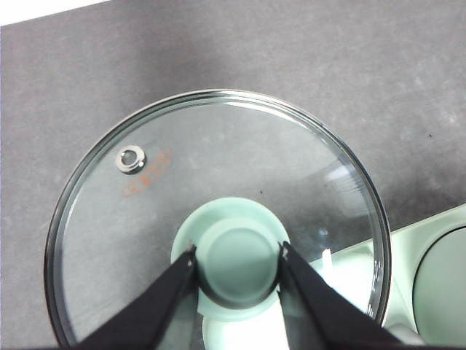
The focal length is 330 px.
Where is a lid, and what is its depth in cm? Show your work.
Location: (196, 149)
Edge pixels: (52, 219), (384, 212)
Apparent size = sqrt((384 - 52)**2 + (219 - 212)**2) = 332 px
Physical size ~ 14.9 cm
Distance from the camera = focal length * physical size / apparent size = 330 * 14.9 / 332 = 14.8 cm
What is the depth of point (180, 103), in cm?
15.2
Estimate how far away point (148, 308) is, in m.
0.08
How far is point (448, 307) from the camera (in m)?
0.26
